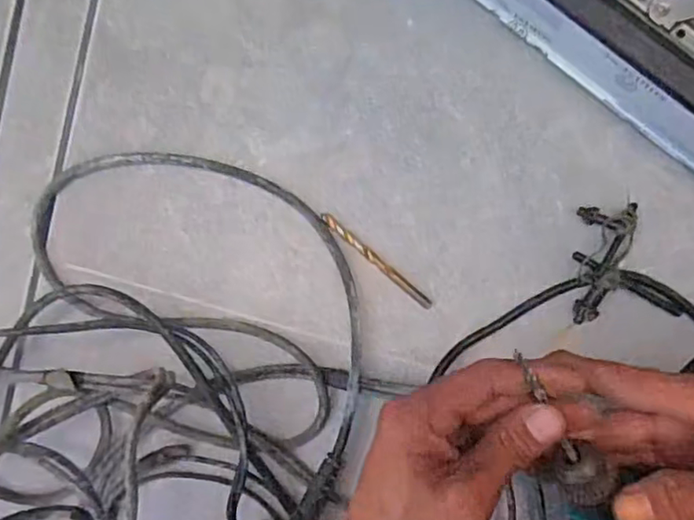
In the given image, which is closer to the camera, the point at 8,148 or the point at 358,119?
the point at 358,119

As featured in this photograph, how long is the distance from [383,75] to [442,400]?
9.27 inches

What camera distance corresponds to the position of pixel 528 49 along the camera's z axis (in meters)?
0.373

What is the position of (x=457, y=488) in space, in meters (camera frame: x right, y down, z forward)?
(0.046, 0.095, 0.243)

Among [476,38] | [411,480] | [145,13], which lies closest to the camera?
[411,480]

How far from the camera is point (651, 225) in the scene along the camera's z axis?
0.370 m

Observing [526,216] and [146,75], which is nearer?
[526,216]

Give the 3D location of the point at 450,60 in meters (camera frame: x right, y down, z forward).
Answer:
(0.069, -0.131, 0.386)

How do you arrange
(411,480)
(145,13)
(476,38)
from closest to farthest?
1. (411,480)
2. (476,38)
3. (145,13)

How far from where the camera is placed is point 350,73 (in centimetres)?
40.2

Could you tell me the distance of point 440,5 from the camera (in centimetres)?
38.2

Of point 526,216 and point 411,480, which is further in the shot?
point 526,216

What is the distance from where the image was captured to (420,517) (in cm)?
24.0

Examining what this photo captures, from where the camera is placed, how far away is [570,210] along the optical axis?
1.240ft

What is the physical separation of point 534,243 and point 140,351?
301 mm

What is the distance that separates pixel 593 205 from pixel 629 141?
0.149ft

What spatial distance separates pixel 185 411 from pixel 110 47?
26.8 cm

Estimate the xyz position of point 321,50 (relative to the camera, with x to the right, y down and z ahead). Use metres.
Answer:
(-0.017, -0.143, 0.405)

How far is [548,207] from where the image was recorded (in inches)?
14.97

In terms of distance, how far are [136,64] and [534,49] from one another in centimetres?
27.7

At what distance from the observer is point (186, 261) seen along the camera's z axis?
0.435 m

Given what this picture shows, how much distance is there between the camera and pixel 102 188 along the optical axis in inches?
17.07

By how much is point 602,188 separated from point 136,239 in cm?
32.6
